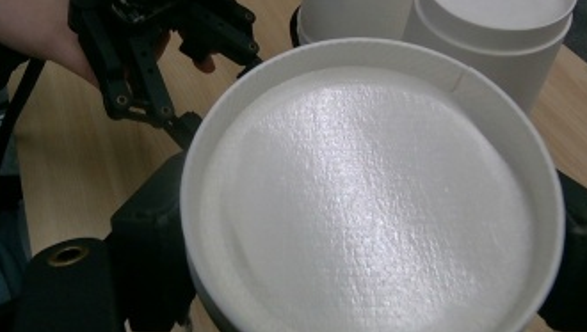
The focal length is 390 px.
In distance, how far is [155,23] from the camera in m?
0.228

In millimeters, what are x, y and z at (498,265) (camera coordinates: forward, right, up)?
(67, 37, -18)

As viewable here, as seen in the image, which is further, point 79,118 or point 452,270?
point 79,118

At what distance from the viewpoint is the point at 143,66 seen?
0.730ft

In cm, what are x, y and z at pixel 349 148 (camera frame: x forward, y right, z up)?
(8.1, 1.2, 0.4)

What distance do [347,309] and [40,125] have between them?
465mm

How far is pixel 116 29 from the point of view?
220 millimetres

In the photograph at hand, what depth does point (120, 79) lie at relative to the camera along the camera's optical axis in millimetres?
224

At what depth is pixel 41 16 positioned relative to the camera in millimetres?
253

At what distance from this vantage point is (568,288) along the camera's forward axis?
2.68 inches

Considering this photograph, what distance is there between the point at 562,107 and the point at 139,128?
451 millimetres

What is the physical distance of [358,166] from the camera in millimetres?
79

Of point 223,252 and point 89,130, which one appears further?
point 89,130

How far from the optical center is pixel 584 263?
0.217 feet

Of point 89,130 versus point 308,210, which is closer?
point 308,210

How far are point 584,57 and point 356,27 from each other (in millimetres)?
1393

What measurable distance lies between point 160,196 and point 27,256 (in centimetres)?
37.0

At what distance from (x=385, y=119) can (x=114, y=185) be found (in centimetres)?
36.0

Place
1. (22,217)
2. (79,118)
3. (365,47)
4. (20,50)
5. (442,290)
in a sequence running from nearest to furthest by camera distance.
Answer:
1. (442,290)
2. (365,47)
3. (20,50)
4. (22,217)
5. (79,118)

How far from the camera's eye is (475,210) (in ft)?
0.240

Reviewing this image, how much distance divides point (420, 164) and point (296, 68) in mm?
36

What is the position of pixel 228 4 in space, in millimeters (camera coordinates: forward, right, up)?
(250, -42, 106)

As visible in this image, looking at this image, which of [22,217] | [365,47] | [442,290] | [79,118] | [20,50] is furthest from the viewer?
[79,118]
